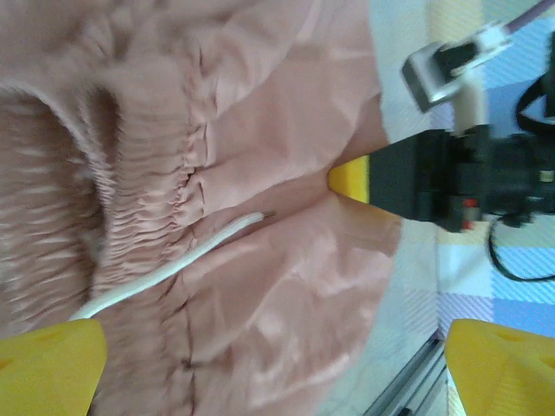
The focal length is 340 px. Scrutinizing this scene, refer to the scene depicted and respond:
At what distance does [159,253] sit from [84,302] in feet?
0.12

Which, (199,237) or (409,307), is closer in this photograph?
(199,237)

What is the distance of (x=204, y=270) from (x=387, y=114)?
0.34 meters

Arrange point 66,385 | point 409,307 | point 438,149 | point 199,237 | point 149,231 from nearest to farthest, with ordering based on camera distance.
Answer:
point 66,385 → point 149,231 → point 199,237 → point 438,149 → point 409,307

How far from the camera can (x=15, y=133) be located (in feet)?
0.43

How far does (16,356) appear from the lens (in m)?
0.07

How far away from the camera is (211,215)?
19.3 centimetres

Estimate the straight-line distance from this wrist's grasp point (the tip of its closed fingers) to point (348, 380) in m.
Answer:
0.28

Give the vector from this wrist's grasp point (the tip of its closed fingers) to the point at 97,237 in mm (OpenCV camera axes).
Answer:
(-79, -22, 59)

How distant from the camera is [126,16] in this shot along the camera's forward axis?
166 millimetres

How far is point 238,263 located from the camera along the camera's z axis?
0.20 m

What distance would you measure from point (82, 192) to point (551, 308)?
0.66 meters

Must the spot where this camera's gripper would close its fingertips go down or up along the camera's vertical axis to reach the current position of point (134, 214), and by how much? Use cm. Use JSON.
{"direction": "up", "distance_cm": 3.3}

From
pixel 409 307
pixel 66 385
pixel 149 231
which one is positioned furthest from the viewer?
pixel 409 307

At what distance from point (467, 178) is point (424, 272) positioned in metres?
0.36

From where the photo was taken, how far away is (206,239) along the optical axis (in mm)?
190

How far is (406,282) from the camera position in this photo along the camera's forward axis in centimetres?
46.6

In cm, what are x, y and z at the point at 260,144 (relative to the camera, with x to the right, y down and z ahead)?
(-0.7, -4.1, 21.3)

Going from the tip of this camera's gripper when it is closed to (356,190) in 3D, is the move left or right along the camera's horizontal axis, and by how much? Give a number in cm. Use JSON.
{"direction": "right", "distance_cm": 6.0}

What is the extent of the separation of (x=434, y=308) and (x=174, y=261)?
53.3 centimetres

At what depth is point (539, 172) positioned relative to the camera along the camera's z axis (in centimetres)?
21.9

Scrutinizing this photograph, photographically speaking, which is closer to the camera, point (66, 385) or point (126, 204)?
point (66, 385)

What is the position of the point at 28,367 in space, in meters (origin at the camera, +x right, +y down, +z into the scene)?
(-0.048, 0.031, 0.067)

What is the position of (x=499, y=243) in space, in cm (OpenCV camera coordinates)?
(37.7, 5.6, 55.9)

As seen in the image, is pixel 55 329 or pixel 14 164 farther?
pixel 14 164

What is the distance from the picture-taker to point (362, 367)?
0.36 m
